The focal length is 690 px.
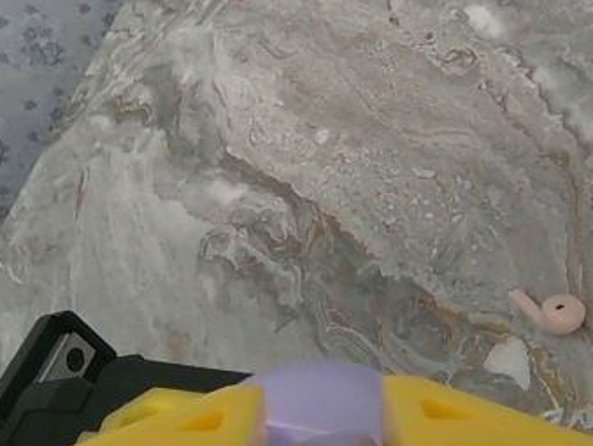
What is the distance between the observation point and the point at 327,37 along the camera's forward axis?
43.9 centimetres

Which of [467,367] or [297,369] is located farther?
[467,367]

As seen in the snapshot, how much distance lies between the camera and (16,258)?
617mm

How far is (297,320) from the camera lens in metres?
0.370

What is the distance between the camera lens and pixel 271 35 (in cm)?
48.3

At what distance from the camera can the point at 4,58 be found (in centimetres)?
67.5

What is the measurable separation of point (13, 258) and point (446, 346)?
447 millimetres

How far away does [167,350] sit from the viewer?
0.433 m

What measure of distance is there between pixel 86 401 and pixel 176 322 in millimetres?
284

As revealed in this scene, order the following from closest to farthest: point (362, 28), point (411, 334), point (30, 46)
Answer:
point (411, 334), point (362, 28), point (30, 46)

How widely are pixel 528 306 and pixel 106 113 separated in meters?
0.441

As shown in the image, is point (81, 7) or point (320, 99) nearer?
point (320, 99)

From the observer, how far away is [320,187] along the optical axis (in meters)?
0.395

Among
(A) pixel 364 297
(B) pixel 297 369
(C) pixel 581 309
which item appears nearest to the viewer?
(B) pixel 297 369

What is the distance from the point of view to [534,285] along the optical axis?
11.36 inches

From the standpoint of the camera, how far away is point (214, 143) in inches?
18.89

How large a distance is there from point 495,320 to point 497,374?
0.023 metres

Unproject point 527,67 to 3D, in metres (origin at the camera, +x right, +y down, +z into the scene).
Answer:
(0.113, -0.076, 0.328)

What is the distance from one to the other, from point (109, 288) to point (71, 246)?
8.2 centimetres

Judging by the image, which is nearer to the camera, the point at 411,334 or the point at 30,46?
the point at 411,334

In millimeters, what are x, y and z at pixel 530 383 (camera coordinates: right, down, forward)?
(93, 63, 276)

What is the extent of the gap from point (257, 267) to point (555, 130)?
185 mm

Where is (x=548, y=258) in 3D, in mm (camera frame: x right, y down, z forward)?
(106, 15, 288)
